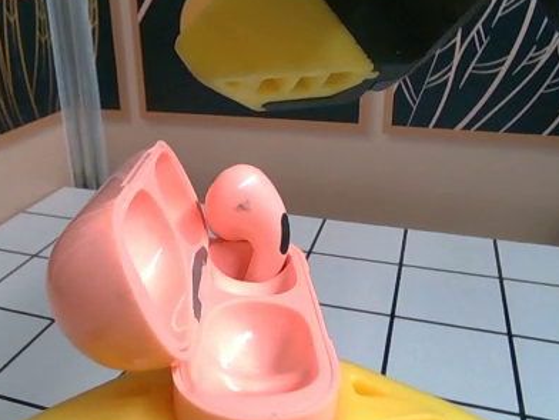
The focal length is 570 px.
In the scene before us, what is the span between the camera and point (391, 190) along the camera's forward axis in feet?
2.486

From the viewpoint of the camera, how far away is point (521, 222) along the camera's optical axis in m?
0.730

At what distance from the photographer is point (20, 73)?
28.02 inches

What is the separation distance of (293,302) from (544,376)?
44.4 centimetres

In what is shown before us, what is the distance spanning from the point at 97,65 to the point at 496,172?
566 millimetres

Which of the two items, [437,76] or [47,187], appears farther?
[47,187]

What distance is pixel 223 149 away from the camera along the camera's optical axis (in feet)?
2.630

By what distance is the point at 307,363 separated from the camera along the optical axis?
0.079 metres

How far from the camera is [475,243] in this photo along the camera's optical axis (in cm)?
67.0

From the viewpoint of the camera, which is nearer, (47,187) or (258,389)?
(258,389)

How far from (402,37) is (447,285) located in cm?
43.6

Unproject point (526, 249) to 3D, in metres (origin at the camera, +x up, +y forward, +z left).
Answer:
(-0.044, 0.661, -0.278)

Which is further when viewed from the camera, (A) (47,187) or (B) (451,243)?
(A) (47,187)

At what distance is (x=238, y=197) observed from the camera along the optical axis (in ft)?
0.336

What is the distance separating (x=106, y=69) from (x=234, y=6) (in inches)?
27.26

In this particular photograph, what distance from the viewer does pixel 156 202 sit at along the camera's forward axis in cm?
8.7

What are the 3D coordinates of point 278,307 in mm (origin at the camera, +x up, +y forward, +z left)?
(-15, 87, 0)
